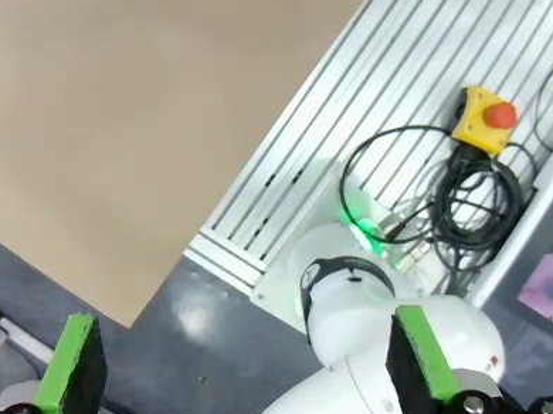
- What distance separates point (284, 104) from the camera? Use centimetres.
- 59.7 cm.
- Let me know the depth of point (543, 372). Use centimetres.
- 81.7 cm.
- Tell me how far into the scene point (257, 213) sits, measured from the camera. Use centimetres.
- 77.9 cm.
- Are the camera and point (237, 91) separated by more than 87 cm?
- No.
